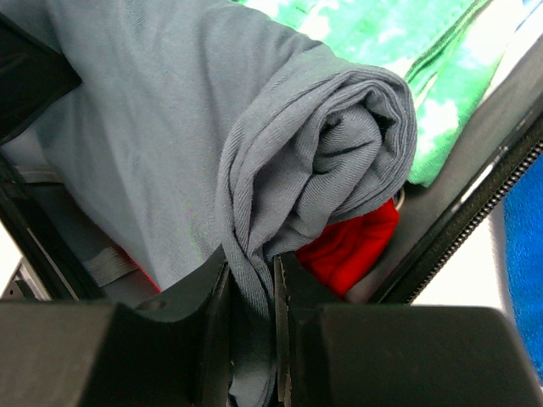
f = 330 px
what is distance of the spot at pixel (82, 71) to the camera
Reply in plain English.
I'd say 18.6 cm.

please estimate depth for the spot at pixel (151, 62)
Reply in plain English.
That's 16.5 cm.

Say the depth of the spot at pixel (299, 57). Reply in plain English.
Close to 13.8 cm.

Measure the spot at pixel (151, 62) to the spot at pixel (299, 57), straight line. Reply in plain English.
Best guess: 7.8 cm.

Camera-to-spot at pixel (502, 175) range? Reply in plain English.
Estimated at 11.0 cm.

Along the viewing direction, how far away is the spot at pixel (423, 105)? Reply in plain English.
It's roughly 13.8 cm from the lens.

